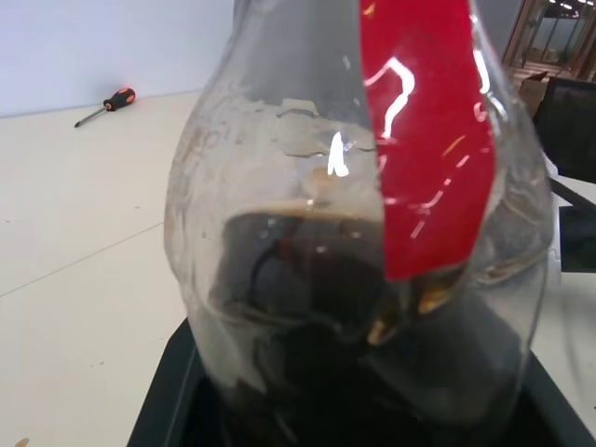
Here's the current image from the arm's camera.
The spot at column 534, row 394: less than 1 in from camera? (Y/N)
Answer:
N
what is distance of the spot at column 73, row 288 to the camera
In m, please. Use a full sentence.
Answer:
Along the camera's viewing axis, the spot at column 73, row 288 is 0.242 m out.
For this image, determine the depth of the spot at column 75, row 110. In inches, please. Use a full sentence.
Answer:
From the lens, the spot at column 75, row 110 is about 21.0 in away.
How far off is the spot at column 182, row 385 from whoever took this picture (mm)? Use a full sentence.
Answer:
The z-distance from the camera to the spot at column 182, row 385 is 64 mm.
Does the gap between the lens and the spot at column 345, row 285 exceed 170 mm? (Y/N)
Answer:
N
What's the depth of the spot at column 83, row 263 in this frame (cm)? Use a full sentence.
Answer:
Looking through the camera, the spot at column 83, row 263 is about 26.4 cm away.
